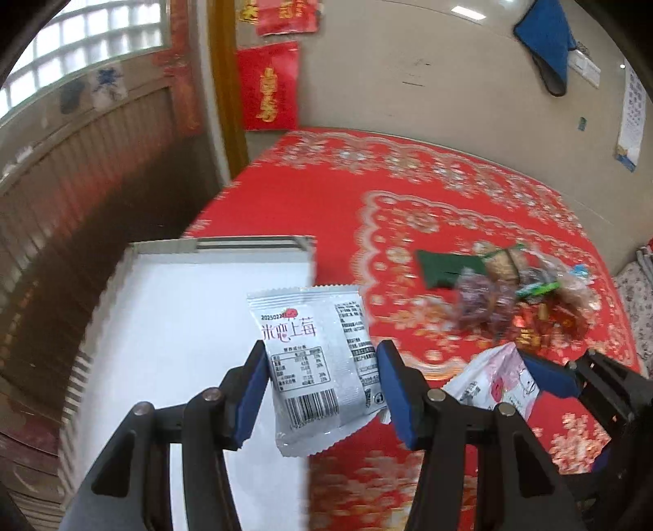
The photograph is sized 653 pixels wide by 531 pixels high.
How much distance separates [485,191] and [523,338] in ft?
1.152

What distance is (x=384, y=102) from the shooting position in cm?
50.6

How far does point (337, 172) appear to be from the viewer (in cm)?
40.4

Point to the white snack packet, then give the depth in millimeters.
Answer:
(316, 368), 106 millimeters

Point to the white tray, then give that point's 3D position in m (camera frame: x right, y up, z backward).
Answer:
[172,311], at (-0.154, -0.031, -0.222)

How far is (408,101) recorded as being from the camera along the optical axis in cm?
49.0

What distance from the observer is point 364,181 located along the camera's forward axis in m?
0.387

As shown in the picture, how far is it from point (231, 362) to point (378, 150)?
1.625ft

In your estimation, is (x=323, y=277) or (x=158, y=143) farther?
(x=158, y=143)

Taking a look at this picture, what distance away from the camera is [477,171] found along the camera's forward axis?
46.6 cm

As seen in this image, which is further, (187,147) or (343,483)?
(187,147)

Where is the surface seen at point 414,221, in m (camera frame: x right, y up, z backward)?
(0.127, 0.082, -0.322)

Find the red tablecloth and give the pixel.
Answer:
[335, 196]

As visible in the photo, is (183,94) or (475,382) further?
(183,94)

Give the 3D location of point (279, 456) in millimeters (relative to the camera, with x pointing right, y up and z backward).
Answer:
(-31, -128, -148)

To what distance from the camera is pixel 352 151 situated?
47.1 cm

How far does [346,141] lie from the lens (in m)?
0.511

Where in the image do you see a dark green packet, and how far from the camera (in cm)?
(445, 270), 25.2 cm

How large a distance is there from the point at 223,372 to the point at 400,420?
0.521ft

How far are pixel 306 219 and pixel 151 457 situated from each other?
0.302 metres

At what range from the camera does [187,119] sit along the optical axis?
44.6 centimetres
